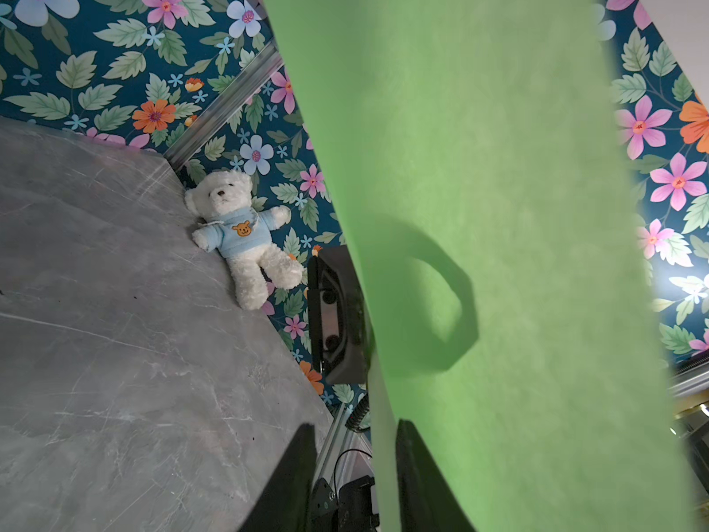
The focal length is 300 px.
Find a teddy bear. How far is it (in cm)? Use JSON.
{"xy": [234, 231], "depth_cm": 66.4}
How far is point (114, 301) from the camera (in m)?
0.435
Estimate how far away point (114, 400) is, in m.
0.371
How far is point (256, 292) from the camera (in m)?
0.651
